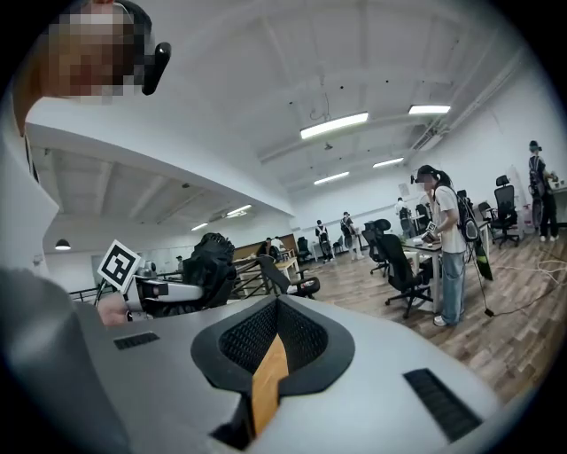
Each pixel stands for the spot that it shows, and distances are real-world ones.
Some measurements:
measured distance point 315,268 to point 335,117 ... 13.7 ft
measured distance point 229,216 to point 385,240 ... 17.4 ft
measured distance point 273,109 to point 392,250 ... 9.4 ft
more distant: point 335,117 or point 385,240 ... Point 335,117
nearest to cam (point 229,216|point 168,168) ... Point 168,168
